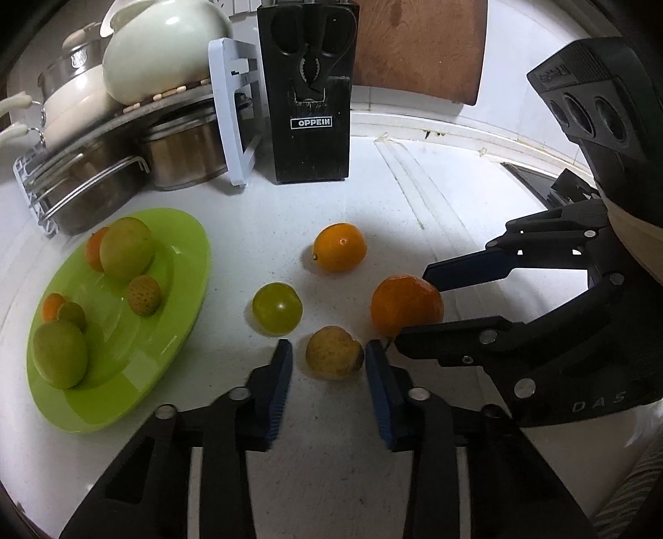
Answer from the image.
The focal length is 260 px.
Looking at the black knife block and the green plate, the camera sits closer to the green plate.
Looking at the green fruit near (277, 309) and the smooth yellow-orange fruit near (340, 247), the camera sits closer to the green fruit.
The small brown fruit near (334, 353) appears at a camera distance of 0.118 m.
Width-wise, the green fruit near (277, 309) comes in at 0.027 m.
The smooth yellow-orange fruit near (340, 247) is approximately 0.037 m in width.
